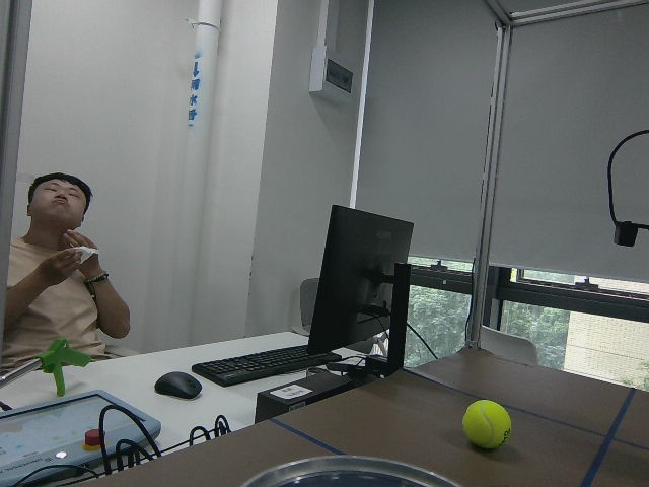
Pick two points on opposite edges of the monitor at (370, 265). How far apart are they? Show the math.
Actual span ≈ 31.1 cm
Opposite edges: (357, 341), (379, 215)
Span in the image = √((379 − 357)² + (341 − 215)²) = 128 px
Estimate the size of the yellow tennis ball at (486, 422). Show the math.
Actual span ≈ 6.7 cm
Opposite edges: (486, 400), (486, 448)
Span in the image = 448 − 400 = 48 px
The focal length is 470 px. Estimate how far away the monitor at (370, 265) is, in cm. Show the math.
Depth = focal length × actual span / span in the image = 470 × 31.1 / 128 = 114.2 cm
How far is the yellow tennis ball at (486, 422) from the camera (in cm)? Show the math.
Depth = focal length × actual span / span in the image = 470 × 6.7 / 48 = 65.6 cm
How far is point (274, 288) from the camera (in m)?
2.489
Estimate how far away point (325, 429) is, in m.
0.690
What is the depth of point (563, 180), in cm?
235.6
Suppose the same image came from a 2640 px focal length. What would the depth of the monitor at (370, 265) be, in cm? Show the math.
Depth = focal length × actual span / span in the image = 2640 × 31.1 / 128 = 641.4 cm
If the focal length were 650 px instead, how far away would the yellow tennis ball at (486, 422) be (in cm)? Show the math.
Depth = focal length × actual span / span in the image = 650 × 6.7 / 48 = 90.7 cm
